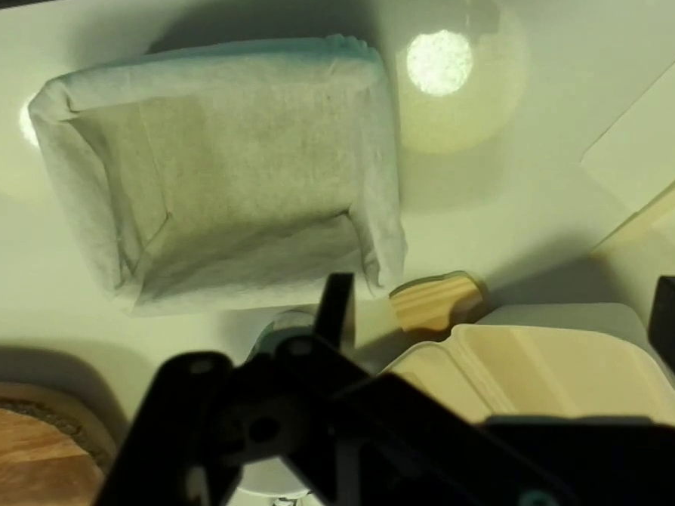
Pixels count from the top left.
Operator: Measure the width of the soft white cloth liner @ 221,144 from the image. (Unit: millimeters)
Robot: 159mm.
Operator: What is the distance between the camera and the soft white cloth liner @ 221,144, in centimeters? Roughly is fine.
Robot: 33cm.
